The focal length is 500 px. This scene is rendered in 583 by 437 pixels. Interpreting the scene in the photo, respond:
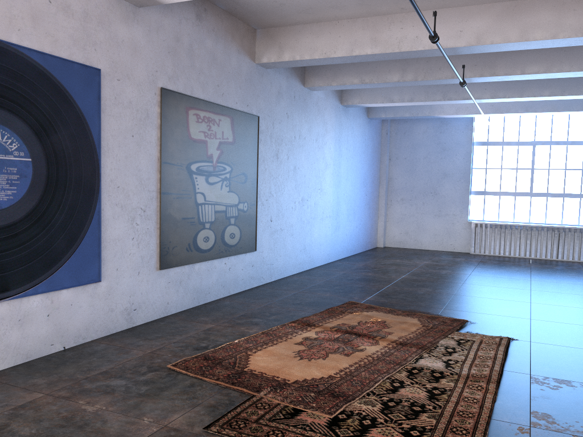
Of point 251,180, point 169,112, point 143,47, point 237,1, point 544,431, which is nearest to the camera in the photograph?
point 544,431

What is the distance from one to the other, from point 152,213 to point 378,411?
11.5 feet

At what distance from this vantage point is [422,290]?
8194 mm

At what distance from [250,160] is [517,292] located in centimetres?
481

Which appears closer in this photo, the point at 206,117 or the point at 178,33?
the point at 178,33

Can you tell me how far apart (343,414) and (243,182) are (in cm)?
466

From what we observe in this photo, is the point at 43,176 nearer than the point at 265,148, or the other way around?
the point at 43,176

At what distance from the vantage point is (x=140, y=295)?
568cm

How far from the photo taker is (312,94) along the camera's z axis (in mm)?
9676

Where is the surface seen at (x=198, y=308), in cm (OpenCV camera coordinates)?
(-148, 102, 655)

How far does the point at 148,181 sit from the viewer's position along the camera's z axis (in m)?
5.68

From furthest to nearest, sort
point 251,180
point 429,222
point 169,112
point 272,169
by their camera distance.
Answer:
point 429,222, point 272,169, point 251,180, point 169,112

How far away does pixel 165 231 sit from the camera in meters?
5.98

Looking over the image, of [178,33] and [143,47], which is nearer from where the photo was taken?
[143,47]

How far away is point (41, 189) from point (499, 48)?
5.56 metres

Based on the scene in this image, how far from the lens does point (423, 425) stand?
3380mm

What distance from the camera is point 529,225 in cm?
1285

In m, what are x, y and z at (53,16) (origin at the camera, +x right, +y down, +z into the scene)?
(-2.29, -1.89, 4.46)

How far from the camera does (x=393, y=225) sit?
47.6 ft

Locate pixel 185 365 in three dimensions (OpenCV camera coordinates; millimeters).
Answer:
(-1103, 1178, 4380)

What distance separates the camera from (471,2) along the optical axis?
20.7 feet

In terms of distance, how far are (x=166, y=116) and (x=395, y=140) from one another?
9.44 m

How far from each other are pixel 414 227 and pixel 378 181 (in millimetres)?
1631
